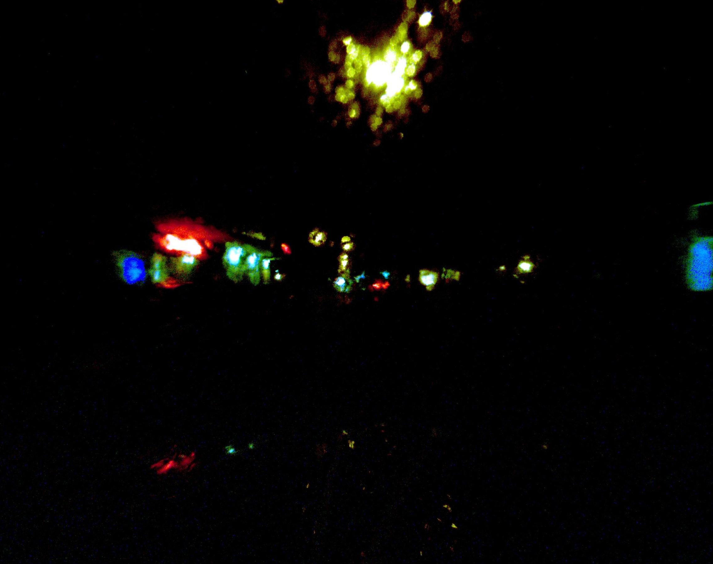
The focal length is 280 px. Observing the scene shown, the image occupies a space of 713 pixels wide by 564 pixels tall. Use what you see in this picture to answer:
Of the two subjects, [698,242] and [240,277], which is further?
[240,277]

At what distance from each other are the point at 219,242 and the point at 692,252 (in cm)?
1767

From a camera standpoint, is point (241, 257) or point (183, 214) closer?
point (183, 214)

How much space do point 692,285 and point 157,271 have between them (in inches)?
712

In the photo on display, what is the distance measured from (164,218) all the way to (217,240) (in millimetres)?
4759

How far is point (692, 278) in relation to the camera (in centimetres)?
862

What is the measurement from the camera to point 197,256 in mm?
13457

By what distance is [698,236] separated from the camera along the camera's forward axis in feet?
23.4

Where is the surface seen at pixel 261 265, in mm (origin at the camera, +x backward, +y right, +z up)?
(-24696, -8506, 1426)

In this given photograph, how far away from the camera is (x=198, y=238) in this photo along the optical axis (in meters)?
12.9

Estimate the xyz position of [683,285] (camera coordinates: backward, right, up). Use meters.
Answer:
(-8.64, 9.34, -0.10)

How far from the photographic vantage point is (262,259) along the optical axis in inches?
939

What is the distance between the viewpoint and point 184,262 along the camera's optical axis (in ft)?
46.3

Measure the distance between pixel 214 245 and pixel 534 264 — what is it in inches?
644

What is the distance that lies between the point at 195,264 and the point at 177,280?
1708 mm

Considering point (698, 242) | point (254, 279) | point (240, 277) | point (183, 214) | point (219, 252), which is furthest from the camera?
point (254, 279)

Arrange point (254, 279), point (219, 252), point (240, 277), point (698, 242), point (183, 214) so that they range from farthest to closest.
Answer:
point (254, 279), point (240, 277), point (219, 252), point (183, 214), point (698, 242)

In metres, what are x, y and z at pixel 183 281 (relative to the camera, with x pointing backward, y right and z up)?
(-13.93, -8.84, 0.03)

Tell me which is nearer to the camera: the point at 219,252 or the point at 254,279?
the point at 219,252

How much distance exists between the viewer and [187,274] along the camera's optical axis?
13.5m

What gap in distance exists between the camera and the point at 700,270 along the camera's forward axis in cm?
868

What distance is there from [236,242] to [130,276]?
580 cm

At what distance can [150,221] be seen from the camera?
360 inches
